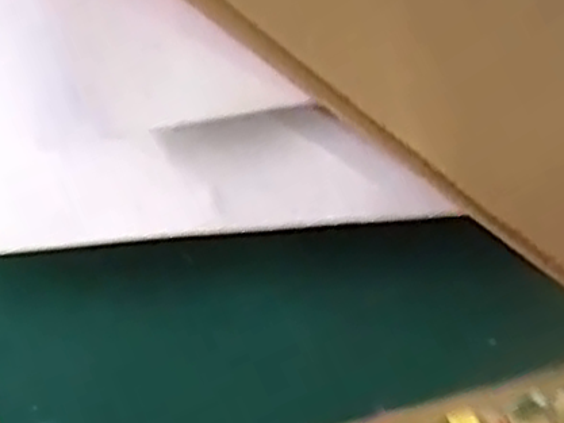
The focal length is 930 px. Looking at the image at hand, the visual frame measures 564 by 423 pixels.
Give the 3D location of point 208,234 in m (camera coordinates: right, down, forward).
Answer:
(-0.043, 0.013, 0.534)

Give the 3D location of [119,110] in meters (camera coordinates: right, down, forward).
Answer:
(-0.115, -0.072, 0.652)

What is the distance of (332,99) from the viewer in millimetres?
580

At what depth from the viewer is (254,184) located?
54.1 cm

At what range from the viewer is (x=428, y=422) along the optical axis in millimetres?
356

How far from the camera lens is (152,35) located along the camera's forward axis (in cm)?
58.7

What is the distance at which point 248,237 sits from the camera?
0.541 meters

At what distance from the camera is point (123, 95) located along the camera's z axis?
0.641 metres

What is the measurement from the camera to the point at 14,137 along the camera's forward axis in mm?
764

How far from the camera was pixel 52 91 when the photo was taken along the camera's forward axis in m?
0.740

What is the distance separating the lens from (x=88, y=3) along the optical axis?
23.42 inches

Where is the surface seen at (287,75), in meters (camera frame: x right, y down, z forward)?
(0.002, -0.083, 0.576)
